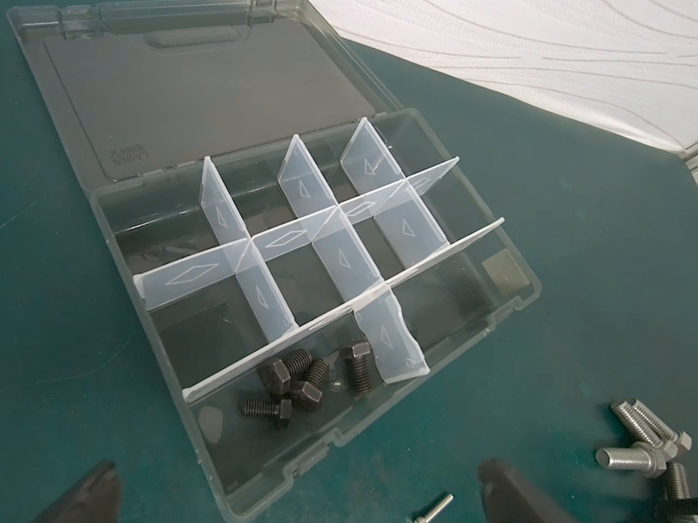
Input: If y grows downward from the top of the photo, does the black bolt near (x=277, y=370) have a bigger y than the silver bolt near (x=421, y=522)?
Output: no
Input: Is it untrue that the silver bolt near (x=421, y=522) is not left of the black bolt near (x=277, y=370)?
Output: no
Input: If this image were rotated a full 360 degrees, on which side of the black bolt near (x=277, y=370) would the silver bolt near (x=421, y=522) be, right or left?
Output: right
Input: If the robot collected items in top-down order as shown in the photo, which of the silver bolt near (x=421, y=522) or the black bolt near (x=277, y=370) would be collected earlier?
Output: the black bolt
